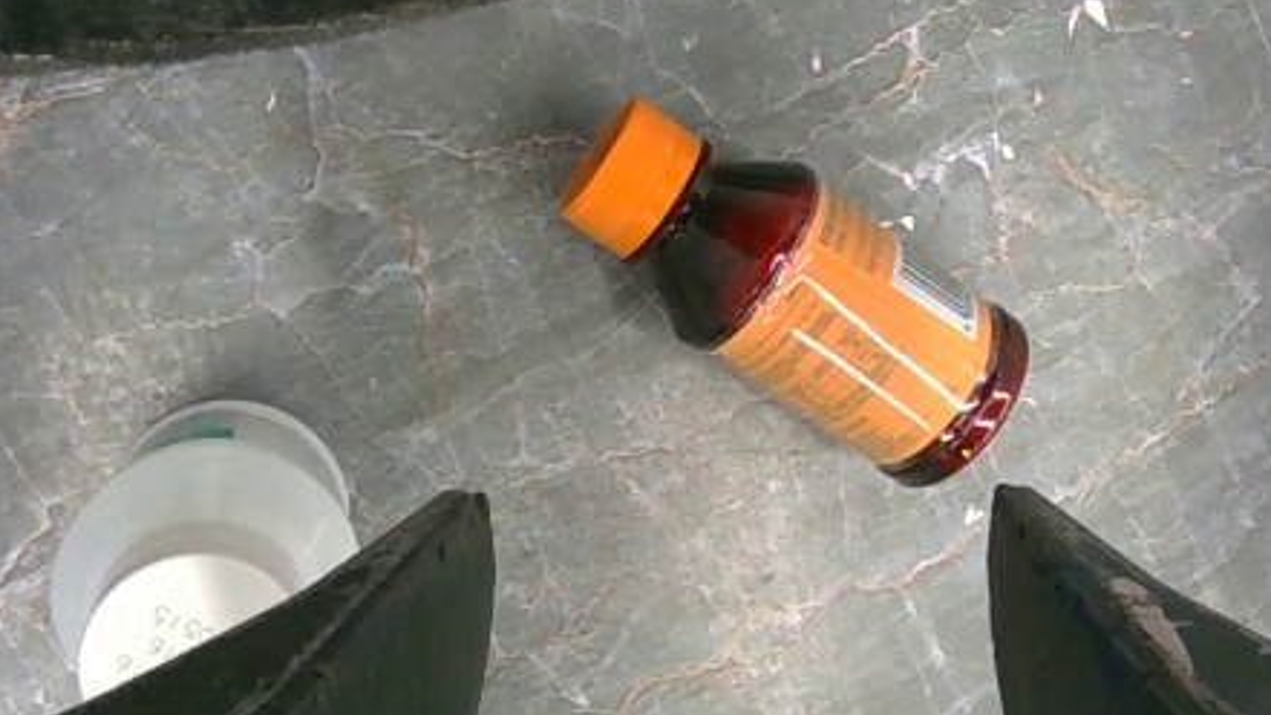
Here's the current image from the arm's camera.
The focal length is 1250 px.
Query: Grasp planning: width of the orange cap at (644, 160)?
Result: Close to 1.9 cm.
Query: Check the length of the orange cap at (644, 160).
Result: I'd guess 2.7 cm.
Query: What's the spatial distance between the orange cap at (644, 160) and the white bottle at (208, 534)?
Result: Approximately 10.7 cm.
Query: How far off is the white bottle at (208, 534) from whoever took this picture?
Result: 17.0 cm, roughly.
